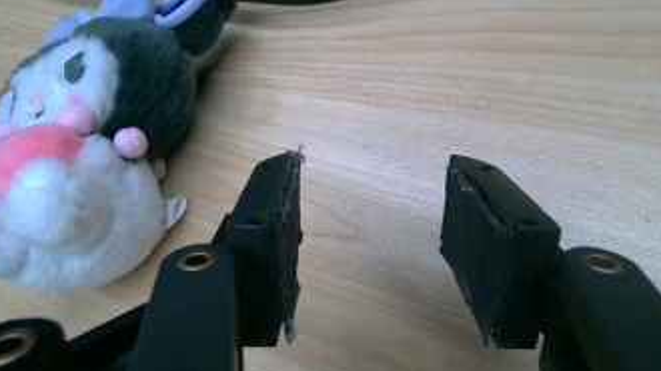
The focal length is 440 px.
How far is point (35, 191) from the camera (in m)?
0.112
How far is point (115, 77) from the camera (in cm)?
14.0
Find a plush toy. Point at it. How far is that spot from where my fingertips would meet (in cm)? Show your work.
Where the fingertips would meet: pixel (372, 199), depth ≈ 11.2 cm
Plush toy: pixel (53, 221), depth ≈ 11.2 cm
Forward = object depth - fingertip depth = 11.2 - 11.2 = 0.0 cm
Right of the fingertips ≈ -8.2 cm
Down from the fingertips ≈ 0.6 cm
Total distance = √(forward² + right² + down²) = √(0.0² + (-8.2)² + 0.6²) = 8.2 cm
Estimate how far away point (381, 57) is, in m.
0.172
